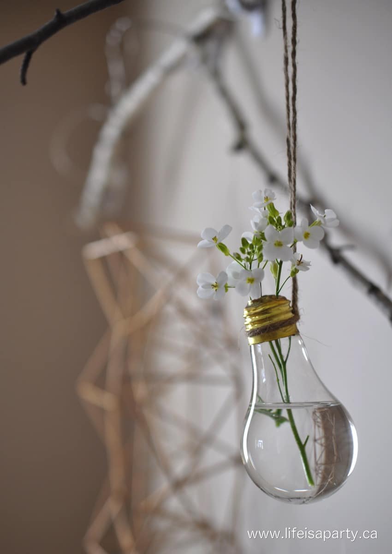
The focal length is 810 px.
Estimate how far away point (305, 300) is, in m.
0.591
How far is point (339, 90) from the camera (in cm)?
56.7
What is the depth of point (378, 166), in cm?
51.9
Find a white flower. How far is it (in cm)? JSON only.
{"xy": [278, 243], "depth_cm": 38.8}
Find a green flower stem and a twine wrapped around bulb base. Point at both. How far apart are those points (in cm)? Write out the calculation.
Green flower stem: at (289, 411), depth ≈ 39.4 cm
Twine wrapped around bulb base: at (269, 319), depth ≈ 39.8 cm
Difference in the image plane ≈ 4.6 cm
Depth difference = 39.8 − 39.4 = 0.4 cm
Straight-line distance = √(difference in the image plane² + depth difference²) = √(4.6² + 0.4²) = 4.6 cm
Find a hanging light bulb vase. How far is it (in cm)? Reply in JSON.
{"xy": [290, 413], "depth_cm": 39.3}
